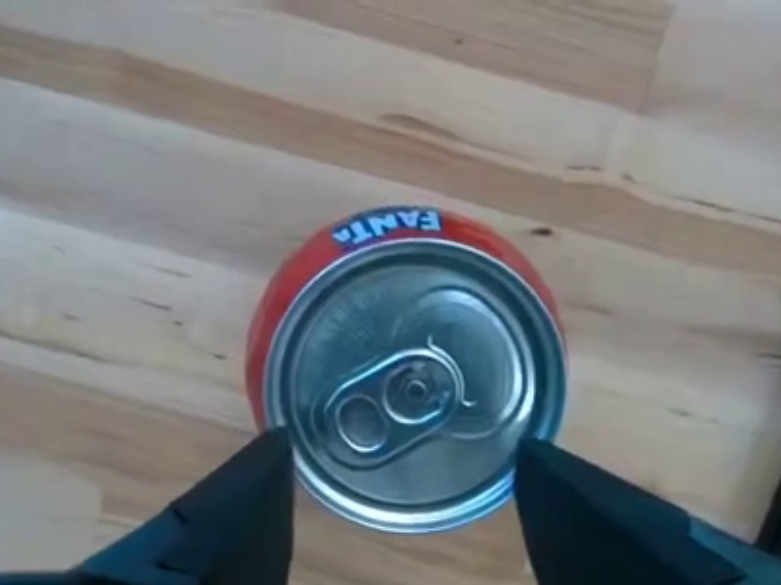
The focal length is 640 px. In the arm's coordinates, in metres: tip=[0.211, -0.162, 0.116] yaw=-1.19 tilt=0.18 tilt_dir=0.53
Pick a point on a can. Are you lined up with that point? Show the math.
Can: pixel (409, 353)
Where the gripper would land: (421, 452)
Gap right in the picture ≈ -0.002 m
Gap up in the picture ≈ 0.018 m
Picture right, in the arm's axes = (cos(yaw), sin(yaw)) = (cos(-1.19), sin(-1.19)) = (0.372, -0.928)
Picture up, in the arm's axes = (-sin(yaw), cos(yaw)) = (0.928, 0.372)
Move = gap right * picture right + gap up * picture up = -0.002 * (0.372, -0.928) + 0.018 * (0.928, 0.372) = (0.016, 0.009) m
Goal = tip + move = (0.211, -0.162) + (0.016, 0.009) = (0.227, -0.153) m
Distance to move = sqrt(0.016^2 + 0.009^2) = 0.018 m
Lined up (within 0.02 m)? 0.018 < 0.02, so yes
